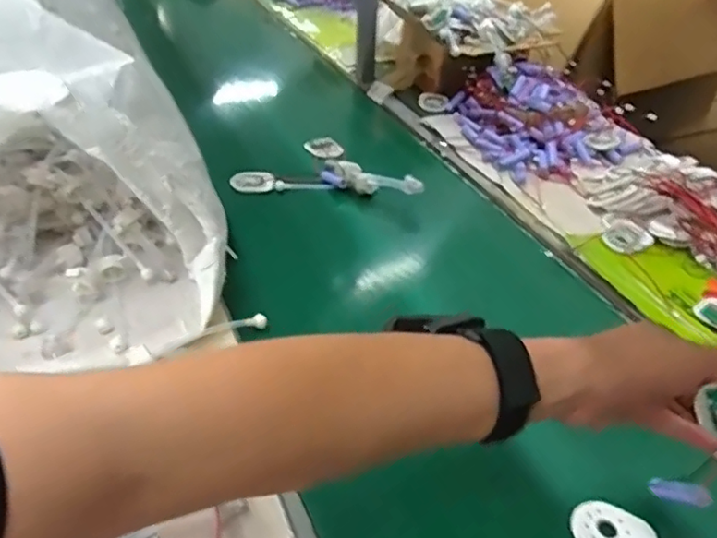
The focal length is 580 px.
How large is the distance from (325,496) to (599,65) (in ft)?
4.585

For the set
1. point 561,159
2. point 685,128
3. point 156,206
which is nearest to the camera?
point 156,206

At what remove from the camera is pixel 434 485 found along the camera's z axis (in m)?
0.460

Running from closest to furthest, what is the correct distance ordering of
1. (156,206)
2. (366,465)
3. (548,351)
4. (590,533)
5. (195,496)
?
1. (195,496)
2. (366,465)
3. (548,351)
4. (590,533)
5. (156,206)

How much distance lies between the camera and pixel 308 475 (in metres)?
0.273

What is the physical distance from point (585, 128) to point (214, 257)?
0.687 metres

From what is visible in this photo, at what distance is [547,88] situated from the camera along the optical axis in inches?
38.78

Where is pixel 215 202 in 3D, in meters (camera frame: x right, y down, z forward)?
(-0.166, -0.077, 0.668)

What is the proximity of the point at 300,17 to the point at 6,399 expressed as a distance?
1693mm

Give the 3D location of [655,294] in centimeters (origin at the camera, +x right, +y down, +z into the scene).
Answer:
(33.7, 2.9, 65.9)

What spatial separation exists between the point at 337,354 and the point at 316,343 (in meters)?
0.012

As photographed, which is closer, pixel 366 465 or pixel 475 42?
pixel 366 465

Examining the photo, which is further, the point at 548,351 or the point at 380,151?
the point at 380,151

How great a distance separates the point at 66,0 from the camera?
61.2cm

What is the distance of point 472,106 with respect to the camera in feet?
3.327

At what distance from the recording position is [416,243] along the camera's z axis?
2.646ft

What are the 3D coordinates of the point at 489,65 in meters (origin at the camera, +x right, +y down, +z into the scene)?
(0.235, -0.367, 1.039)

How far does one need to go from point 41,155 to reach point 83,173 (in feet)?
0.221

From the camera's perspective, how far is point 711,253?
0.715m

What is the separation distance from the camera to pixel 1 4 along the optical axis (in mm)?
549

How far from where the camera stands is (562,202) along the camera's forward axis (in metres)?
0.800

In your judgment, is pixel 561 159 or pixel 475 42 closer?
pixel 561 159

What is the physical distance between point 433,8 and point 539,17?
0.235 metres
